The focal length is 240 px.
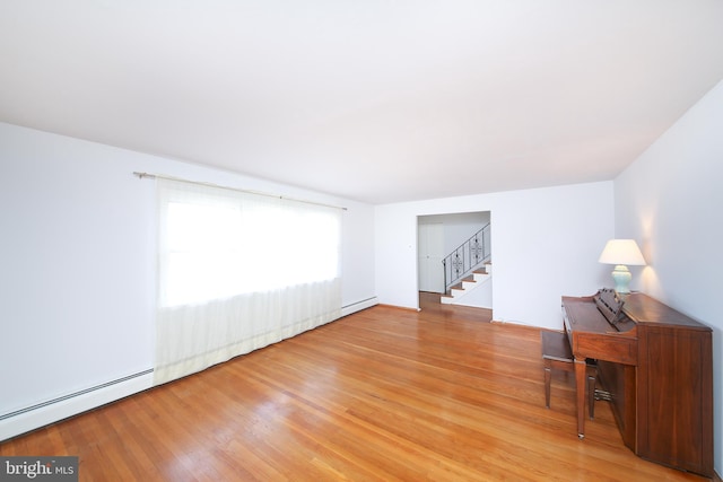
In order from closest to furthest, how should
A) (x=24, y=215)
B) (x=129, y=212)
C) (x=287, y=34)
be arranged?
(x=287, y=34) < (x=24, y=215) < (x=129, y=212)

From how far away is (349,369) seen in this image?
2875 mm

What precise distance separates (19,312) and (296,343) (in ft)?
8.60

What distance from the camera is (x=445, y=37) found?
3.56ft

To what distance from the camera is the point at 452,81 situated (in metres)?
1.39

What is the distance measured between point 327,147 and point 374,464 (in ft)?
8.29

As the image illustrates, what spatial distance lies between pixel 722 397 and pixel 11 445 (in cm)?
473

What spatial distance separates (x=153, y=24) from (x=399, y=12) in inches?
39.8

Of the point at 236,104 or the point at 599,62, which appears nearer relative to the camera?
the point at 599,62

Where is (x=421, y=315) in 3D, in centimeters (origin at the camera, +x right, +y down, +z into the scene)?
(126, 155, 507)

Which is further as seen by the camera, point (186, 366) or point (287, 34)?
point (186, 366)

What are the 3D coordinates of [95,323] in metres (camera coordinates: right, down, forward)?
(-2.44, 0.76, 2.24)

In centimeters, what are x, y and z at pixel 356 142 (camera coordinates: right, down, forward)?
(-5, -90, 224)

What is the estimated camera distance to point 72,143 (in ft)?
7.06

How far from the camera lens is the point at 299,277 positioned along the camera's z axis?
4.02m

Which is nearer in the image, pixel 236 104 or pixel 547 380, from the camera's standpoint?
pixel 236 104

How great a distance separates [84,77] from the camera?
4.41 feet

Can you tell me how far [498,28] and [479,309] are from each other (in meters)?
5.41

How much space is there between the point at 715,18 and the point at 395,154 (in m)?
1.89

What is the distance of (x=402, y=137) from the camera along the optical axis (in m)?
2.12

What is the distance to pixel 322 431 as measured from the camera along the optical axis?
6.28 feet

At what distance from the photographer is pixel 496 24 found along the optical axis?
1021 mm

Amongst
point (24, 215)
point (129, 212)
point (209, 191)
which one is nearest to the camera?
point (24, 215)
